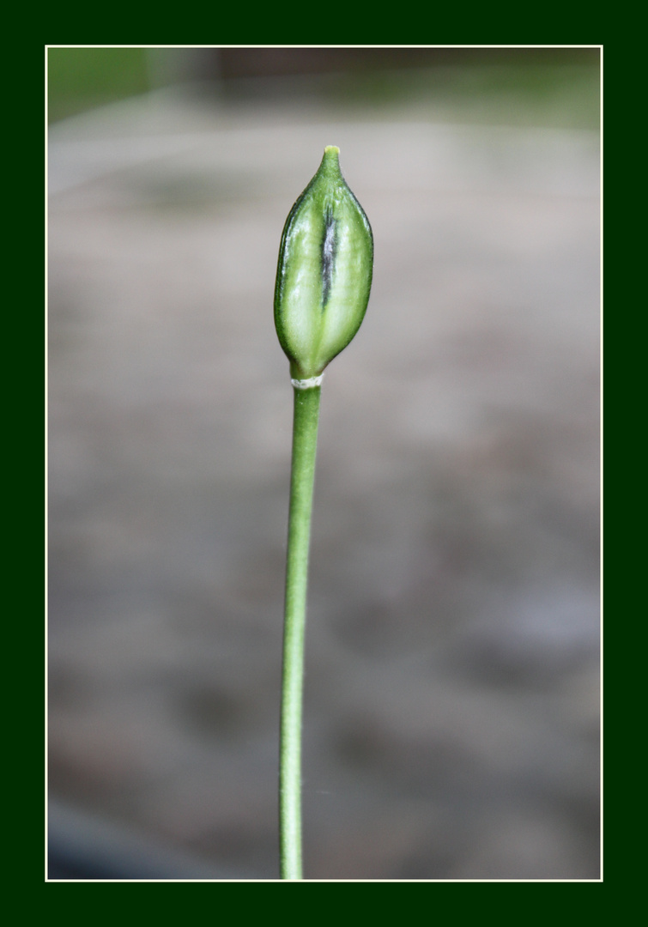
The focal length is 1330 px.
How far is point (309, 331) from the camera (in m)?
0.215
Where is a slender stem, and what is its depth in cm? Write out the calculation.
Pixel: (293, 624)
Opposite edges: (287, 876), (305, 390)
Apparent size = √((305 − 287)² + (876 − 390)²) = 486 px
True size ≈ 8.0 cm
Distance = focal length × true size / apparent size = 1330 × 8.0 / 486 = 21.9 cm
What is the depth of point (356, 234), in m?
0.209
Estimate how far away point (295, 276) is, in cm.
20.8
